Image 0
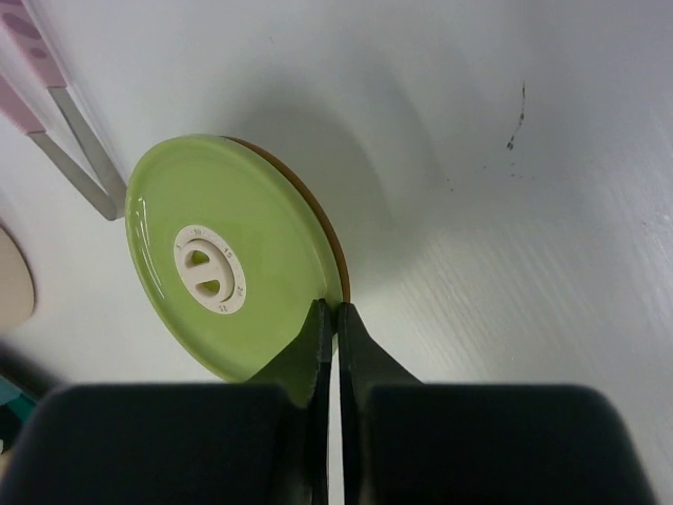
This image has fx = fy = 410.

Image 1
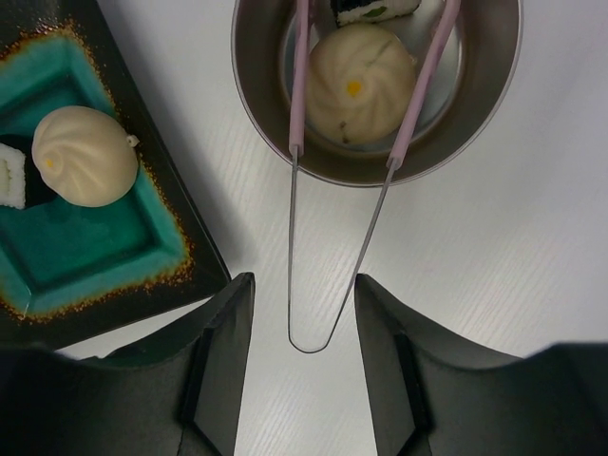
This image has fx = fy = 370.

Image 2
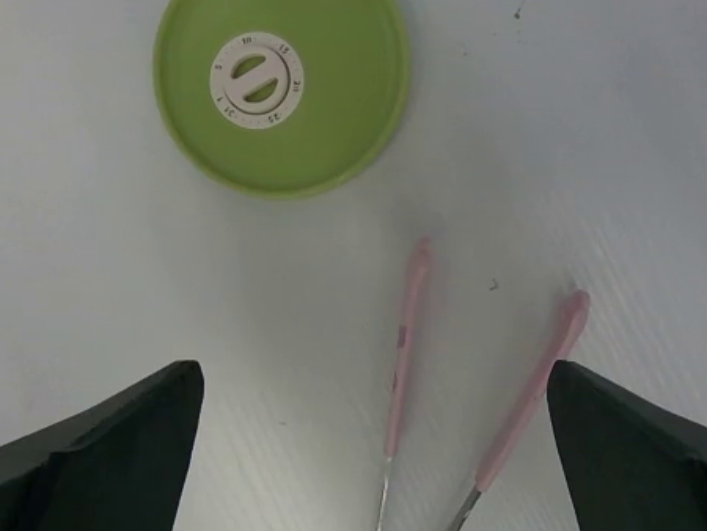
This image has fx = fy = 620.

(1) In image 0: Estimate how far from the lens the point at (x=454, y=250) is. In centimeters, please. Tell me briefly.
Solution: 18.2 centimeters from the camera.
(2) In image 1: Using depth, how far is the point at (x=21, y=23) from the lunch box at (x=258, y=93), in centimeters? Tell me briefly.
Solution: Close to 15.7 centimeters.
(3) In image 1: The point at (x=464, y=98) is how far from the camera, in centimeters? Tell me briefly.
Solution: Looks like 18.1 centimeters.
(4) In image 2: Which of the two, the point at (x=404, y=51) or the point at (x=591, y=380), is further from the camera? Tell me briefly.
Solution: Probably the point at (x=404, y=51).
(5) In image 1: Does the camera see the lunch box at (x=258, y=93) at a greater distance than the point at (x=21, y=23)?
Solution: No.
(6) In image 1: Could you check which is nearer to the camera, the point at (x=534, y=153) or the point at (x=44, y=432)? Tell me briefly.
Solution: The point at (x=44, y=432), by the look of it.
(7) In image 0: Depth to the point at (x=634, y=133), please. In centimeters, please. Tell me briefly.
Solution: 14.0 centimeters, roughly.
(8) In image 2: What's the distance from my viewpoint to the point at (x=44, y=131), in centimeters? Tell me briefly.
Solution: Approximately 30.6 centimeters.
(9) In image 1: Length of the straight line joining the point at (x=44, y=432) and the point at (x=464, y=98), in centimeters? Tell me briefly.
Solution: Somewhere around 19.7 centimeters.
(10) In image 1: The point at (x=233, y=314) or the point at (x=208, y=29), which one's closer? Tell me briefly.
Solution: The nearer one is the point at (x=233, y=314).
